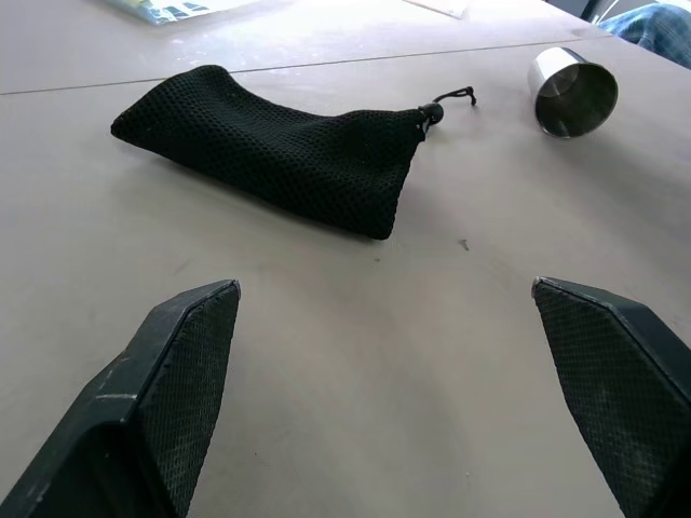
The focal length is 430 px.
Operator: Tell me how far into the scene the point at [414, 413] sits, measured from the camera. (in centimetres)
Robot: 14.7
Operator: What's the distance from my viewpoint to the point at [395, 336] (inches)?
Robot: 6.6
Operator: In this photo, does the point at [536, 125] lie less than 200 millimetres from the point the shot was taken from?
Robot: No
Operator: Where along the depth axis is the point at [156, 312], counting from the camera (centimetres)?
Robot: 7.6
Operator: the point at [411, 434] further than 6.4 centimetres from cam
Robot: Yes
